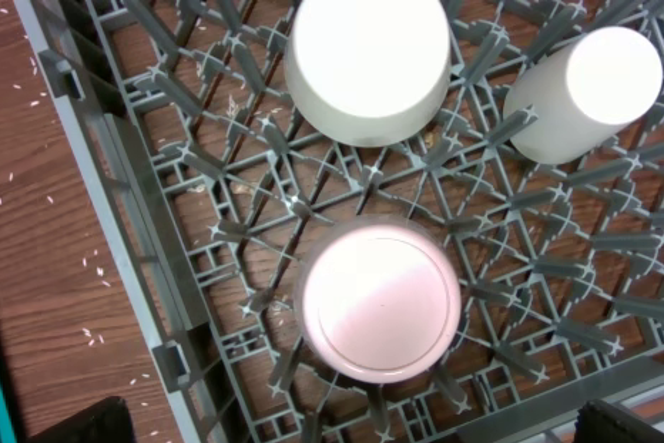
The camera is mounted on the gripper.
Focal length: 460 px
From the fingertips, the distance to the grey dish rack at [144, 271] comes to 9.8 in.
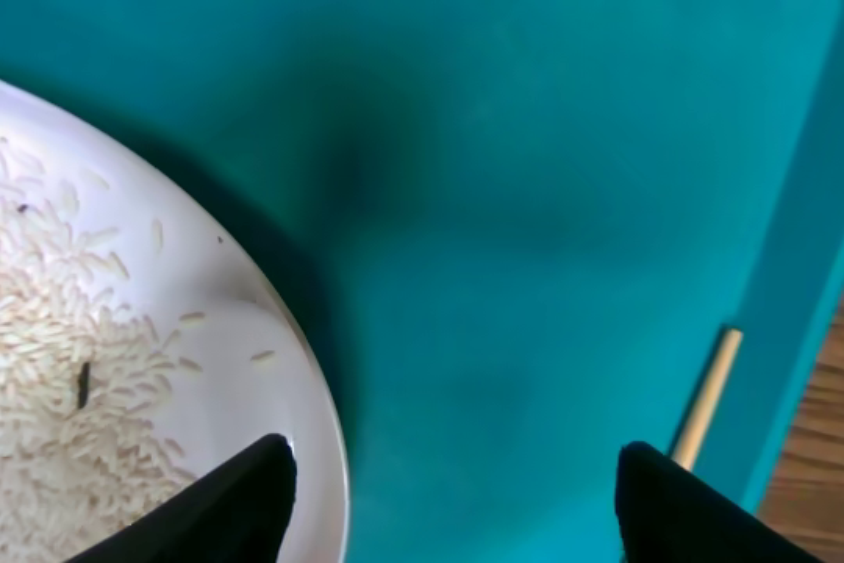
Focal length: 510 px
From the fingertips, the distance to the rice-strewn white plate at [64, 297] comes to 3.8 in.
